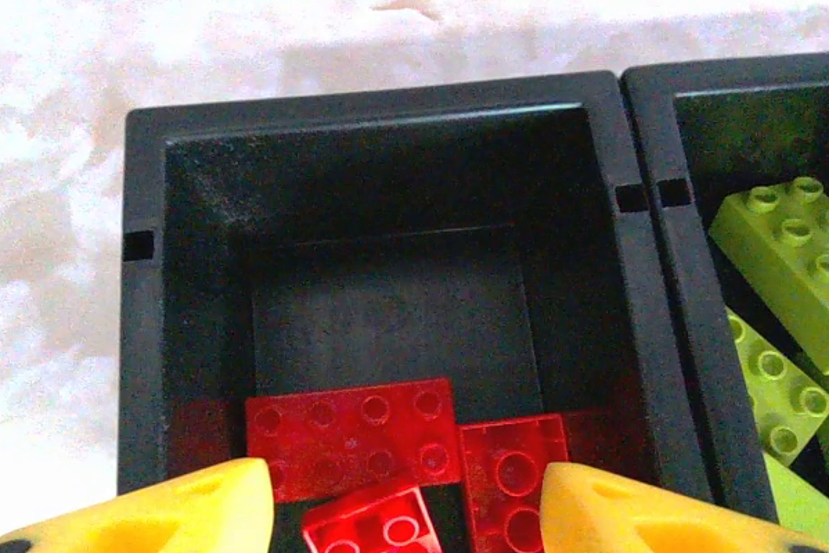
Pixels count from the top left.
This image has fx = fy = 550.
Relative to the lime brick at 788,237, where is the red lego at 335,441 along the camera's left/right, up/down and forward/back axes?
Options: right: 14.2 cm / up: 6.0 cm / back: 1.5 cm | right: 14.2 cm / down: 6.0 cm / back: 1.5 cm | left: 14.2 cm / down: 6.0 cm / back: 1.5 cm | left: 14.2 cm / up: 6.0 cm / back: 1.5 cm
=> left: 14.2 cm / down: 6.0 cm / back: 1.5 cm
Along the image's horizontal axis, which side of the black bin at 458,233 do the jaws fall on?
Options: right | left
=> left
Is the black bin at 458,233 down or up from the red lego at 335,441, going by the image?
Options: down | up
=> up
